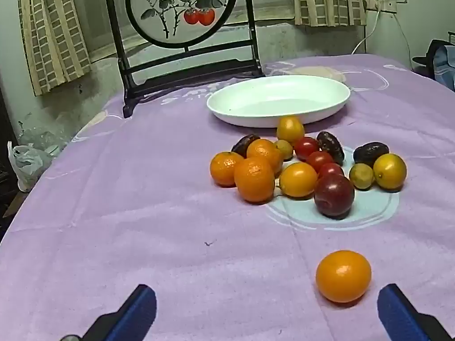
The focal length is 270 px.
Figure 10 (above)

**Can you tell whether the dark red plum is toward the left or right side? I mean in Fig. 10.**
right

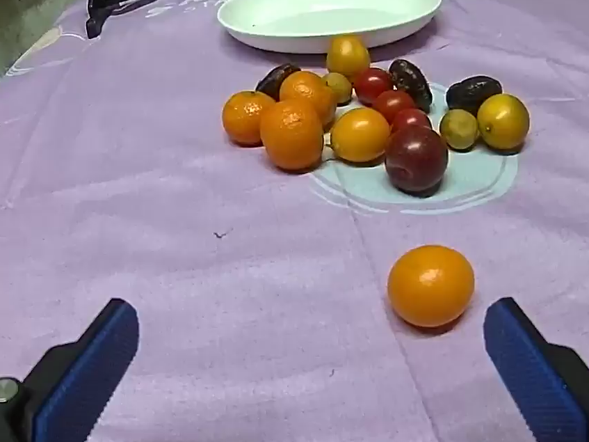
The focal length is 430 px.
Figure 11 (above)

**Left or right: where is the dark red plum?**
right

